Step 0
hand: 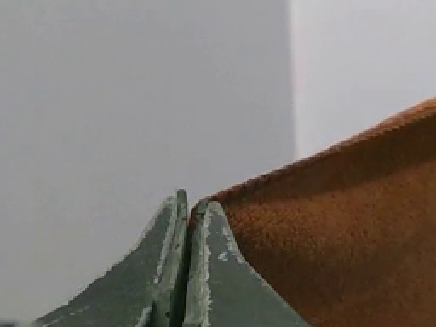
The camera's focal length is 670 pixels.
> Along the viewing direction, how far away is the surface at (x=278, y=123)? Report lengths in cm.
108.3 centimeters
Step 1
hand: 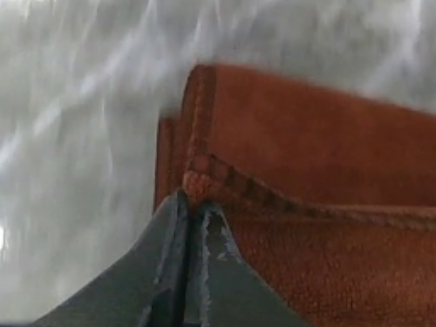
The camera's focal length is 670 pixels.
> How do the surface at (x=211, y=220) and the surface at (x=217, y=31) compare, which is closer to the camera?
the surface at (x=211, y=220)
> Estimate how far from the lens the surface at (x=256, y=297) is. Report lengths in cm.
9.2 centimeters
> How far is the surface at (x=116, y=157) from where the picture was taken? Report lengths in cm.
25.6 centimeters
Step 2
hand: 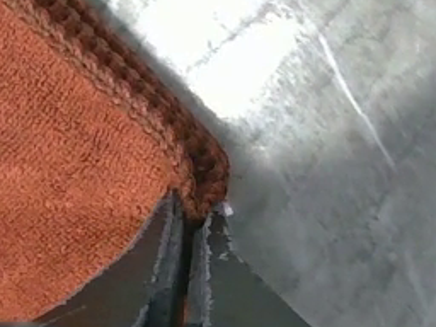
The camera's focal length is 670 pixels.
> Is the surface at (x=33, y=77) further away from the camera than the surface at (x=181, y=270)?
yep
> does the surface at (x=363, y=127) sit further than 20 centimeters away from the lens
nope
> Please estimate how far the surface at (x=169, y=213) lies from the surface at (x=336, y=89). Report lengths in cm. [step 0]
92.6 centimeters
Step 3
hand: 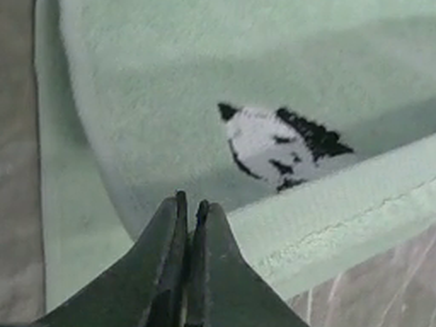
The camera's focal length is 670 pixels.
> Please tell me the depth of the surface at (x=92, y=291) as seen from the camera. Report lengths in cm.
9.3 centimeters
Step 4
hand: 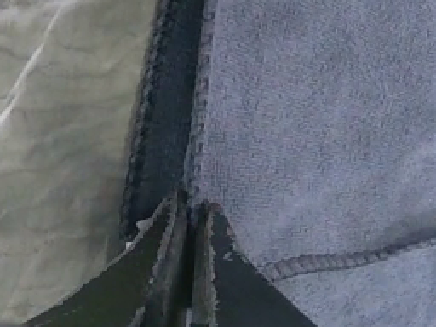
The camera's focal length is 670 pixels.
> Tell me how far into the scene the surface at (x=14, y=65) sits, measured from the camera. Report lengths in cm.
14.9 centimeters
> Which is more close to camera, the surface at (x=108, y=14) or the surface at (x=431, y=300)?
the surface at (x=108, y=14)
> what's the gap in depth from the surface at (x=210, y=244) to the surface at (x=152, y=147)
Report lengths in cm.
5.8 centimeters
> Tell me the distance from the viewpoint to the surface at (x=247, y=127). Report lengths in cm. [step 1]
25.8 centimeters
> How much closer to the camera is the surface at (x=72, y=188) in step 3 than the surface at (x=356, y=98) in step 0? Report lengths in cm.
77.3 centimeters
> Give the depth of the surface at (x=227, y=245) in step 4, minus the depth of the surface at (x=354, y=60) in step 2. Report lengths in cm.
-2.2 centimeters
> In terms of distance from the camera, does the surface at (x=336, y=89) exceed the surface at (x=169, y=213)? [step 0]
yep
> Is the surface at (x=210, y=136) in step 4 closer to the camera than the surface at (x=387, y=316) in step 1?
yep
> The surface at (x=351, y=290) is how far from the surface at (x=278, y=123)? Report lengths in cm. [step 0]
88.5 centimeters
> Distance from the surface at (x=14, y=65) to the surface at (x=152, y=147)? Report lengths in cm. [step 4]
4.1 centimeters
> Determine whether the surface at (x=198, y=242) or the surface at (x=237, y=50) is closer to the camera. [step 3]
the surface at (x=198, y=242)
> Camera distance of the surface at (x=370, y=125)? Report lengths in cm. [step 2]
13.8 centimeters
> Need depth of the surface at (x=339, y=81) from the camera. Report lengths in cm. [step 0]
102.2 centimeters
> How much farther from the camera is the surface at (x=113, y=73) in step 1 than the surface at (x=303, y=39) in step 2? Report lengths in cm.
11.0 centimeters
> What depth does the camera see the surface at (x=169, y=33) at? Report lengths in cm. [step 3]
24.5 centimeters
